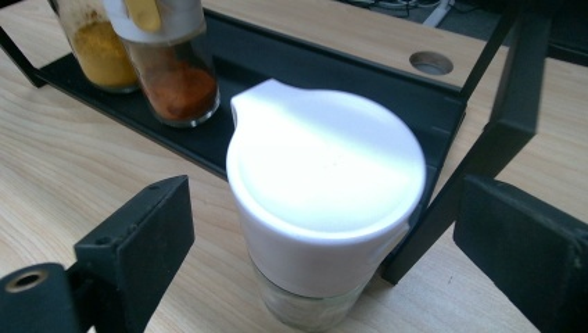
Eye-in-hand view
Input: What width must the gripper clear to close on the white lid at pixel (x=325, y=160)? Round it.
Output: 5 centimeters
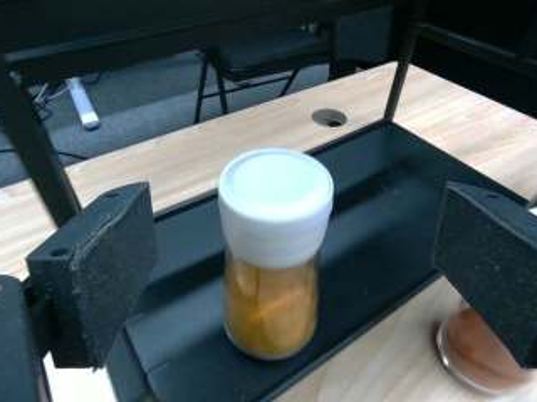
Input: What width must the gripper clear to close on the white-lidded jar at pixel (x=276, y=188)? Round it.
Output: 5 centimeters
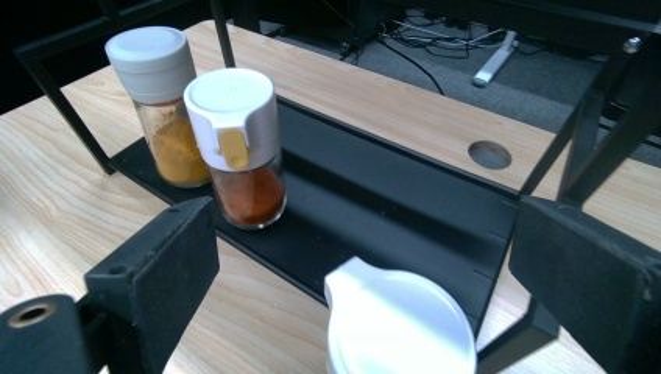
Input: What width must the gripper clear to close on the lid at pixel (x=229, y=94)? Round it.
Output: 5 centimeters
